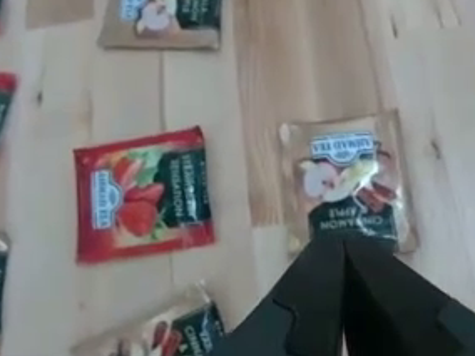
What's the grasp width for the red tea sachet located at [143, 176]?
Answer:
It measures about 0.070 m.
Please tell me the depth of the red tea sachet located at [143, 176] as seen from the camera.
Answer:
Close to 0.297 m.
